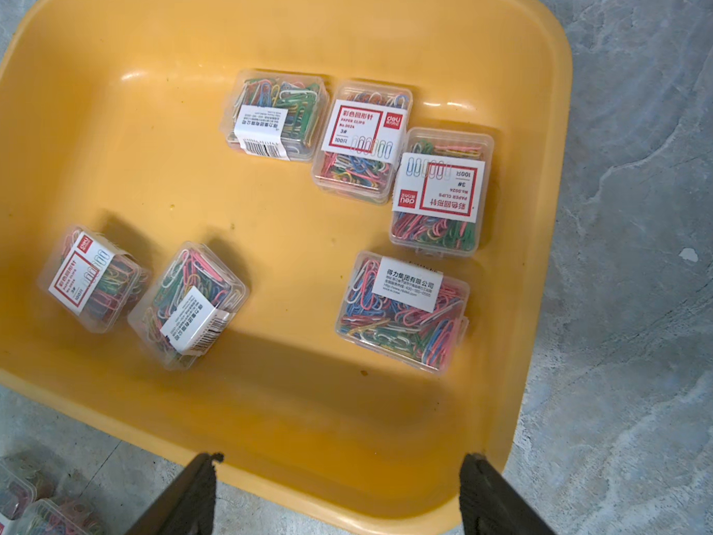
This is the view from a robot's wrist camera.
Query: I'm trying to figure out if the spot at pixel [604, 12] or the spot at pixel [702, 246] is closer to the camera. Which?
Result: The spot at pixel [702, 246].
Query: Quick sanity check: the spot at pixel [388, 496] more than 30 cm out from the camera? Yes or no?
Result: No.
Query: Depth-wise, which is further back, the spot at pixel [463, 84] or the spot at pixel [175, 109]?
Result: The spot at pixel [175, 109].
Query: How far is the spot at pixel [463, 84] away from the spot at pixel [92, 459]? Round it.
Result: 35 cm.
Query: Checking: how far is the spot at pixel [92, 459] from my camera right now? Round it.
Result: 23 cm.
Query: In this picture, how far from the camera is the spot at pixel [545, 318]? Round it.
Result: 21 cm.
